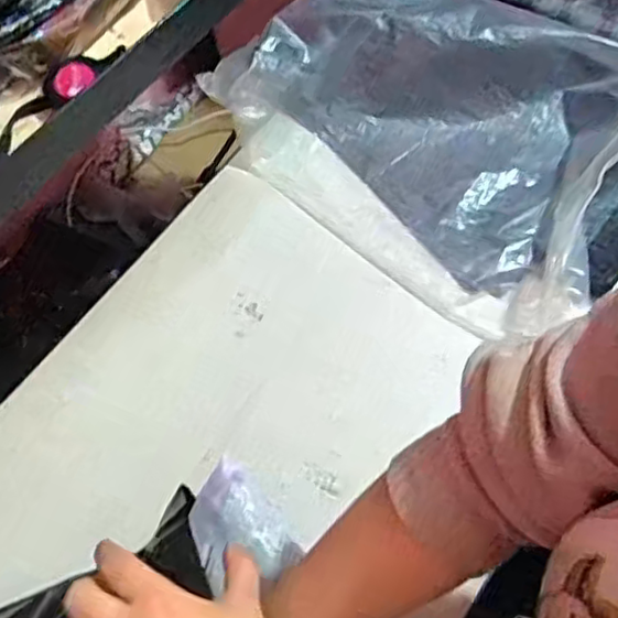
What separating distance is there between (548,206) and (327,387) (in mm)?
287

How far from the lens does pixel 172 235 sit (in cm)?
76.1

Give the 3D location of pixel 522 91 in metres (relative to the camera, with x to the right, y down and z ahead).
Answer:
(0.229, -0.233, 0.777)

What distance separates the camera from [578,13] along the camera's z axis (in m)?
0.800

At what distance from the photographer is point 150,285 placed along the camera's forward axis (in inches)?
29.40

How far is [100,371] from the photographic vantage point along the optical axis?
28.54 inches

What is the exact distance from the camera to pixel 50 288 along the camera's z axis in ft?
3.936

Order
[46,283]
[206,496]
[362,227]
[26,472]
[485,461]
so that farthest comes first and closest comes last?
[46,283]
[362,227]
[26,472]
[206,496]
[485,461]

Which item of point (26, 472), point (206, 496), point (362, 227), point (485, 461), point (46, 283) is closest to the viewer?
point (485, 461)

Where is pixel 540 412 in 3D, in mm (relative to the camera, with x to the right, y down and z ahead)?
(107, 48, 342)

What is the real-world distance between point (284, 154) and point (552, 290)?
310 millimetres

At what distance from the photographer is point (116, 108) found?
4.034 ft

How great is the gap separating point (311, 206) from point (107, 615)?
45.6 centimetres

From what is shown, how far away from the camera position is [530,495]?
0.360 metres

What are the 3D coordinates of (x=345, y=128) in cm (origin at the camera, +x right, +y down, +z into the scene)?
(4.0, -19.8, 80.0)

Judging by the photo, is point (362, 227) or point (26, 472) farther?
point (362, 227)

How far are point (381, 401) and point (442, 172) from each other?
258mm

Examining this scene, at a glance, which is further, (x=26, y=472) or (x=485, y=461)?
(x=26, y=472)

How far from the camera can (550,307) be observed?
27.31 inches

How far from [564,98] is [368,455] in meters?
0.427

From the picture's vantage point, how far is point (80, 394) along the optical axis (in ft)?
2.356

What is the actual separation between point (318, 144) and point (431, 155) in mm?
122

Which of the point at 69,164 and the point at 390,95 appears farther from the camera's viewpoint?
the point at 69,164
